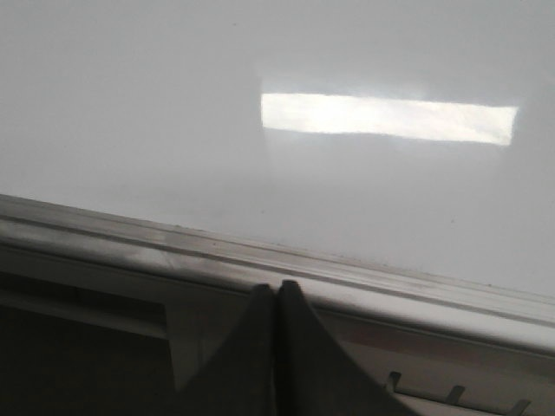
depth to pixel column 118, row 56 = 21 centimeters
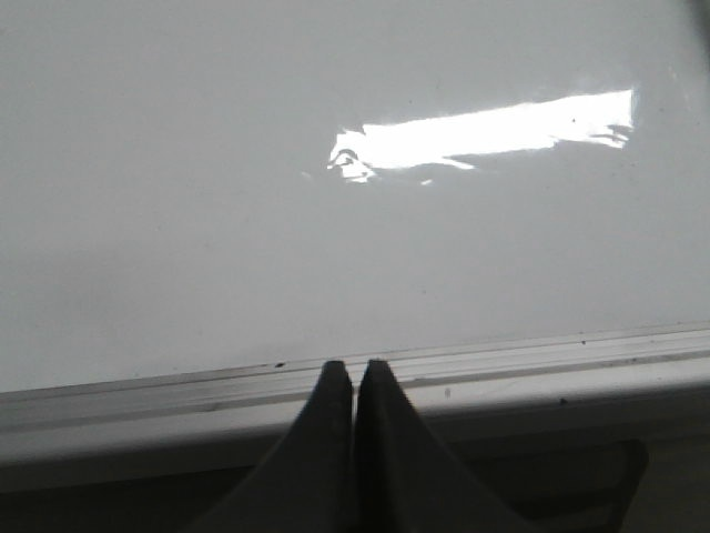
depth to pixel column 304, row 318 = 17 centimeters
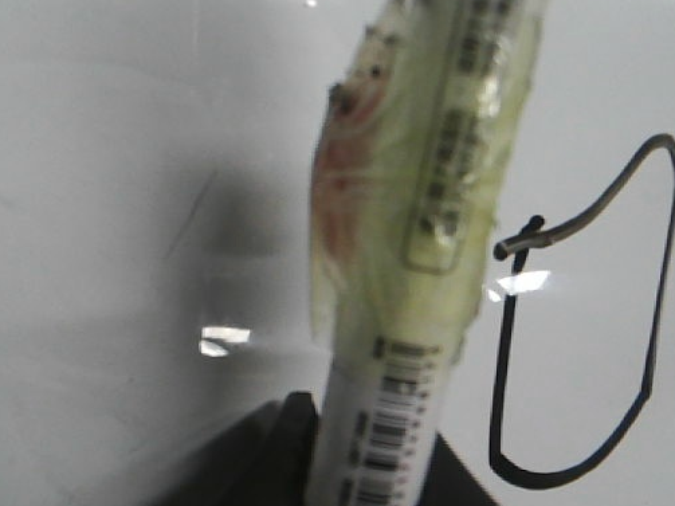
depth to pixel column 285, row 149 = 11 centimeters
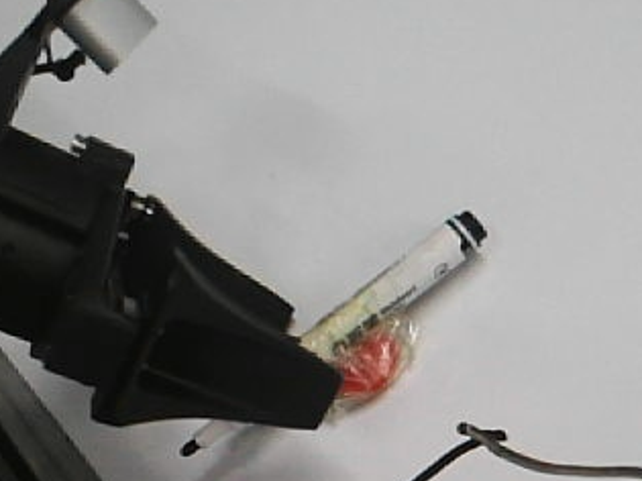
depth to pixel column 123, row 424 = 29 centimeters
